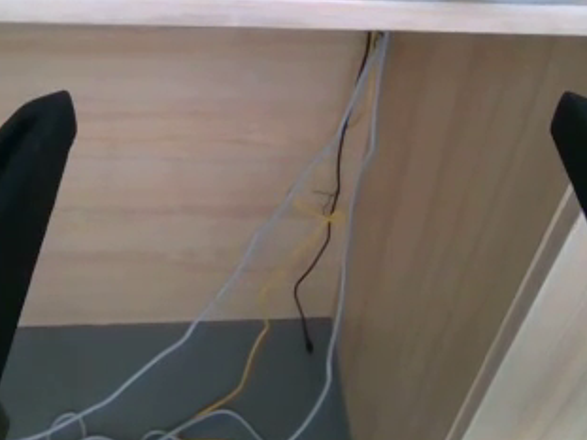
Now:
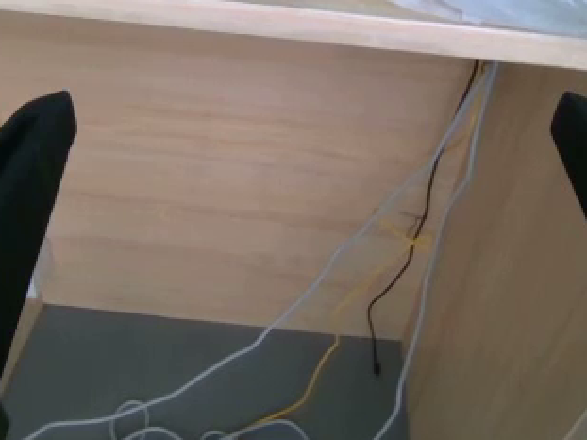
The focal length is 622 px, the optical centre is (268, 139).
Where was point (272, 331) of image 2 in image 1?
[199, 324]
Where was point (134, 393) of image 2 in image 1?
[68, 406]
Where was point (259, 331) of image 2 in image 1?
[187, 326]
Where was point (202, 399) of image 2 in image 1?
[138, 400]
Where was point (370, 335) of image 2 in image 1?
[299, 315]
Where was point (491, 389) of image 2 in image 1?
[409, 349]
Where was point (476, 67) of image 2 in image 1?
[368, 42]
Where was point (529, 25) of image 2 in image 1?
out of view
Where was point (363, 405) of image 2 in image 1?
[298, 383]
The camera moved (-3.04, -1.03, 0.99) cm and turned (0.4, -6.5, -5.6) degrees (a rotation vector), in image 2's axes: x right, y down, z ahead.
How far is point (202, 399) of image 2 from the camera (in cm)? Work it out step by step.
Match in image 1: (138, 400)
Lens distortion: small
With the camera's turn undone = (138, 400) rotated by (-0.4, 6.5, 5.6) degrees = (185, 390)
Disparity in x = 185 − 202 = -17 px
Pixels from centre = 185 − 268 = -83 px
Depth = (focal length × move right − pixels from centre × move ahead) ÷ disparity = (622 × (-3.04) − (-83) × 0.99) ÷ (-17) = (-1890.88 − (-82.17)) ÷ (-17) = -1808.71 ÷ (-17) = 106.4 cm
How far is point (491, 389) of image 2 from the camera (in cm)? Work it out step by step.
Match in image 1: (409, 349)
Lens distortion: small
With the camera's turn undone = (409, 349) rotated by (-0.4, 6.5, 5.6) degrees = (463, 377)
Disparity in x = 463 − 491 = -28 px
Pixels from centre = 463 − 268 = 195 px
Depth = (focal length × move right − pixels from centre × move ahead) ÷ disparity = (622 × (-3.04) − 195 × 0.99) ÷ (-28) = (-1890.88 − 193.05) ÷ (-28) = -2083.93 ÷ (-28) = 74.4 cm
